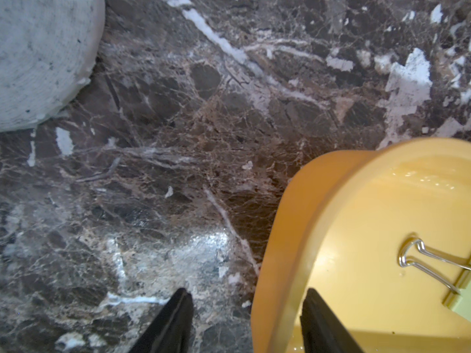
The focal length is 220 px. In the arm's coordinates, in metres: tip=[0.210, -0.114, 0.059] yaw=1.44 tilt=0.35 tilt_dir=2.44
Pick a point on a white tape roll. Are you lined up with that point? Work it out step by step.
White tape roll: pixel (16, 62)
Where the gripper would land: (233, 244)
Gap right in the image ≈ -0.096 m
Gap up in the image ≈ 0.096 m
Image right, in the arm's axes = (cos(yaw), sin(yaw)) = (cos(1.44), sin(1.44)) = (0.130, 0.991)
Image up, in the arm's axes = (-sin(yaw), cos(yaw)) = (-0.991, 0.130)
Move = gap right × image right + gap up × image up = -0.096 × (0.130, 0.991) + 0.096 × (-0.991, 0.130) = (-0.108, -0.083) m
New position = tip + move = (0.210, -0.114) + (-0.108, -0.083) = (0.102, -0.197) m
Distance to move = √((-0.108)² + (-0.083)²) = 0.136 m
Lined up (within 0.02 m)? 0.136 ≥ 0.02, so no
